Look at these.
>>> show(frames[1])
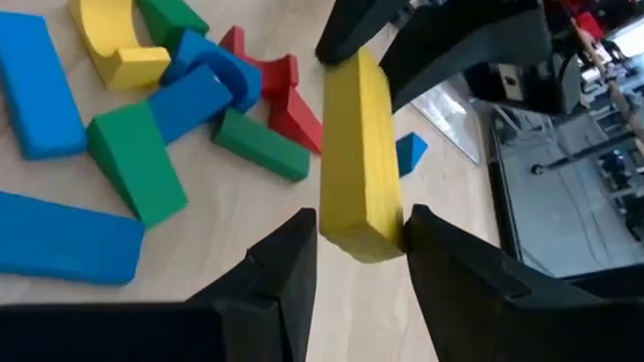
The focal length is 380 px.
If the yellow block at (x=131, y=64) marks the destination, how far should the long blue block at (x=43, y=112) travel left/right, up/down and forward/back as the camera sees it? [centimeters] right: 2.7 centimeters / up: 3.0 centimeters / forward: 2.9 centimeters
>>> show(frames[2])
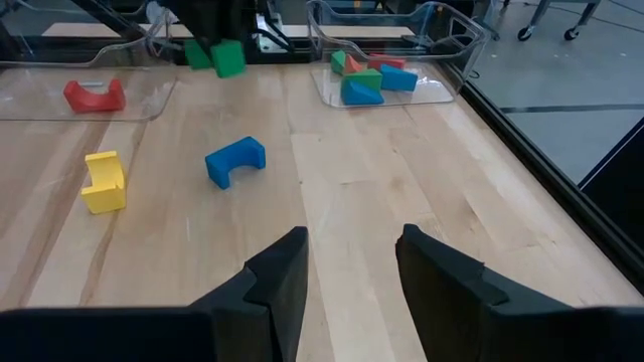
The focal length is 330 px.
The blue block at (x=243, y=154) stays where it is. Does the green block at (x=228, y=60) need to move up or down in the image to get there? down
